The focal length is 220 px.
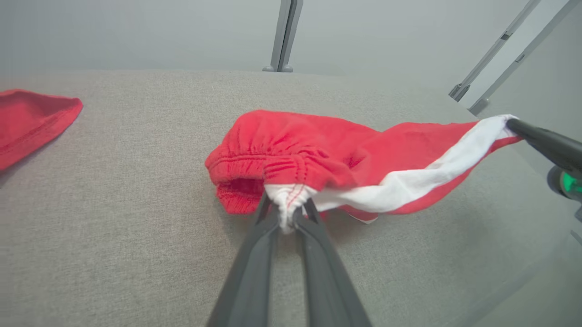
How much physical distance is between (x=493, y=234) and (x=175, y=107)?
0.488m

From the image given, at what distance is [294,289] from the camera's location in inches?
8.05

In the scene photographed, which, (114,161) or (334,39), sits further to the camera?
(334,39)

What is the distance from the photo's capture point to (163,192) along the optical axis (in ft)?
0.749

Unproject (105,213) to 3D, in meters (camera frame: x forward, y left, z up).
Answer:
(0.204, 0.168, -0.050)

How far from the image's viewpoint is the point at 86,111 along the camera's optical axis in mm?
278

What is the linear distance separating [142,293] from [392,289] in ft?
0.755

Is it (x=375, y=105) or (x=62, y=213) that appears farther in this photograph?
(x=375, y=105)

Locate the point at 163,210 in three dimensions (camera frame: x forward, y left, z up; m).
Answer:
(0.217, 0.121, -0.051)

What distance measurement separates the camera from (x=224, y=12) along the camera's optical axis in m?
0.579

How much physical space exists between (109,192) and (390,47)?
3.144ft

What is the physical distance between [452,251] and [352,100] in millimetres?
297

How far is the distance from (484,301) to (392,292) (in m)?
0.127

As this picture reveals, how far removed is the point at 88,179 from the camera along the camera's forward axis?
221 millimetres

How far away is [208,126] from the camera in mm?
301

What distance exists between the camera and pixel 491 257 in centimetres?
28.7

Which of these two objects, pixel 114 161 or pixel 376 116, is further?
pixel 376 116

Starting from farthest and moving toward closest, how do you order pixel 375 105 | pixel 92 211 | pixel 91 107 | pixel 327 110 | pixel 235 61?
pixel 235 61 → pixel 375 105 → pixel 327 110 → pixel 91 107 → pixel 92 211

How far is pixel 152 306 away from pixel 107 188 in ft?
0.399

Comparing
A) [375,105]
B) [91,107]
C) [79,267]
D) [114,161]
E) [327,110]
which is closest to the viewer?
[79,267]

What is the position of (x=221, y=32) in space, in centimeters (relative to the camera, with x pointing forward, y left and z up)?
(61.6, 18.5, 34.8)

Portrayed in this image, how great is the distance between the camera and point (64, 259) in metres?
0.176

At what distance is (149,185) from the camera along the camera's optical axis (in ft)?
0.753
